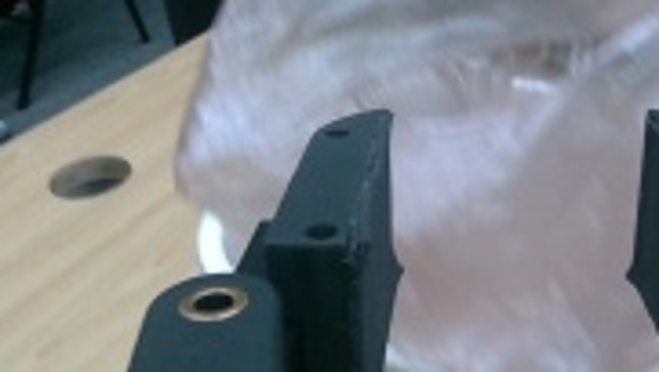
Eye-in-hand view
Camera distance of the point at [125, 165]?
approx. 53.4 centimetres
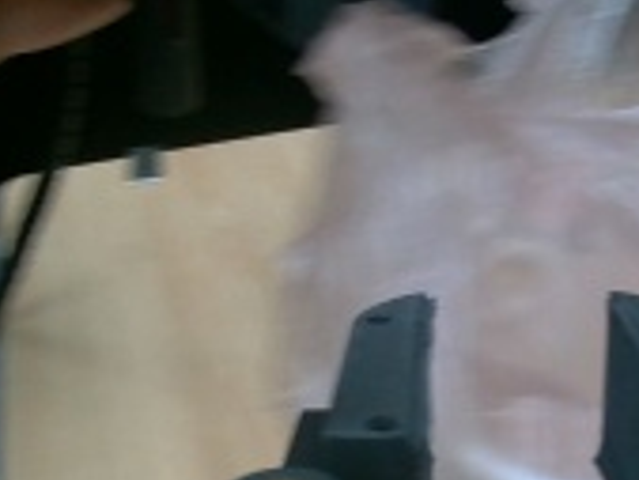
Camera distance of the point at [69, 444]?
approx. 39.1 centimetres
